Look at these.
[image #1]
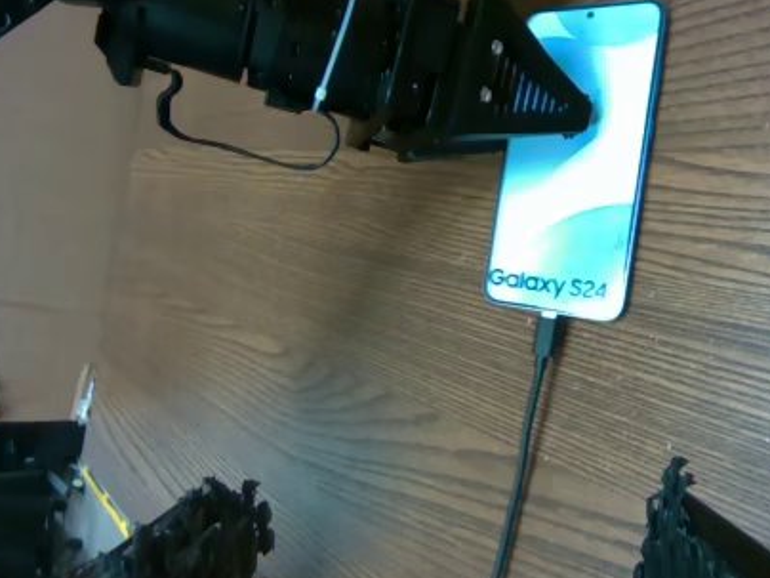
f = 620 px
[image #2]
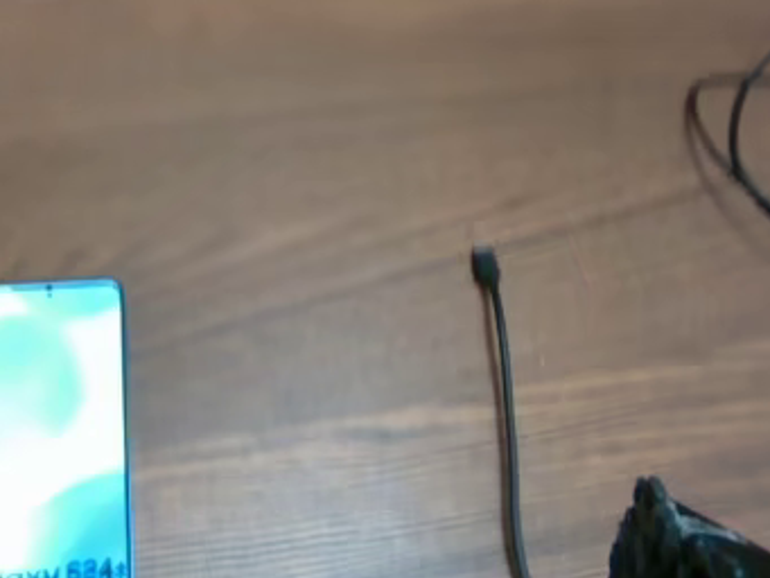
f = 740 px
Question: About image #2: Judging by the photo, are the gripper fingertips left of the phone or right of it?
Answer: right

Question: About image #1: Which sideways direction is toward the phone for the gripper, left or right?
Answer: right

